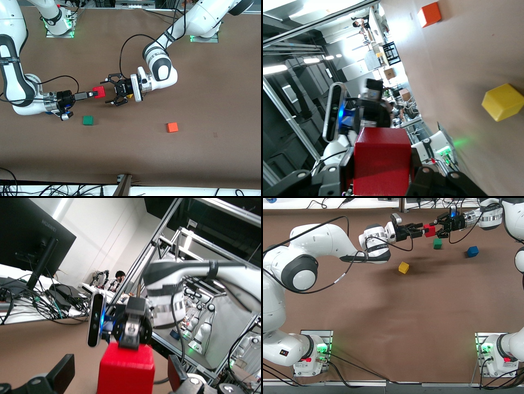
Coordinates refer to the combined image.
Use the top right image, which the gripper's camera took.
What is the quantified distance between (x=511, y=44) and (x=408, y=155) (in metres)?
0.283

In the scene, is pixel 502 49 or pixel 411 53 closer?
pixel 502 49

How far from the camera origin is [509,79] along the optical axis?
0.312 metres

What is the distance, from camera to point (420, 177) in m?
0.106

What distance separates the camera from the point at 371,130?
16.8 cm

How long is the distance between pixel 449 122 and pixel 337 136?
634mm

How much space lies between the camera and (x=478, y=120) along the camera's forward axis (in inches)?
19.70

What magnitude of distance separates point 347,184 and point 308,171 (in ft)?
0.115

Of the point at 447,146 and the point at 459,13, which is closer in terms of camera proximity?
the point at 459,13

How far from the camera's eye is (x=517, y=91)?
0.305 meters

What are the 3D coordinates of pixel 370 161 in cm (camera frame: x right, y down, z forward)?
(-2.1, 5.4, 13.6)

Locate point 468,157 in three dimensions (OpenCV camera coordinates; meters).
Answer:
(0.342, 0.272, 0.722)

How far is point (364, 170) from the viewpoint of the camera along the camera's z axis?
5.36 inches

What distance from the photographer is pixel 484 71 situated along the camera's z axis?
379mm

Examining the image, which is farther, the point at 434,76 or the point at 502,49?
the point at 434,76

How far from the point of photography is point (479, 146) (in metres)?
0.561

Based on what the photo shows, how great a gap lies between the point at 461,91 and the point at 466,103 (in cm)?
4.6
